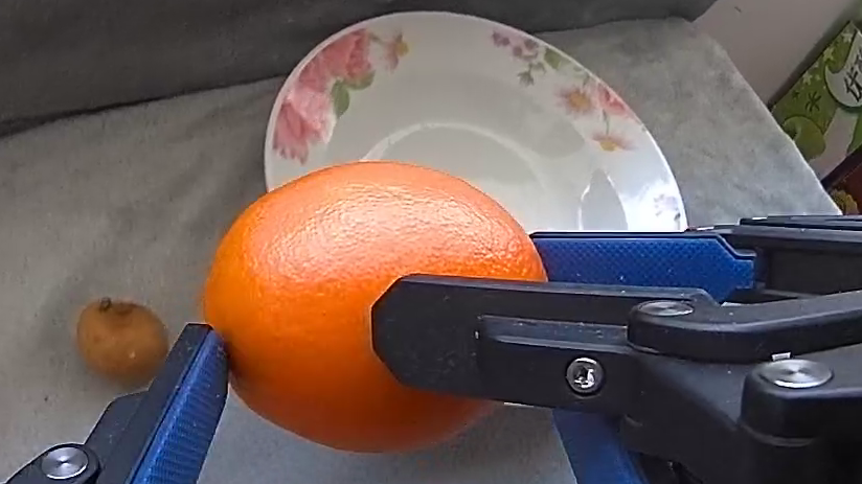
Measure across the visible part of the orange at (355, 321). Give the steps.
Actual span ≈ 6.0 cm
Edge pixels: (306, 437), (421, 167)
Apparent span = √((421 − 306)² + (437 − 167)²) = 293 px
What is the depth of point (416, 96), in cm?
28.7
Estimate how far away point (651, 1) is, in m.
0.384
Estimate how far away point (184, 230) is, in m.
0.233
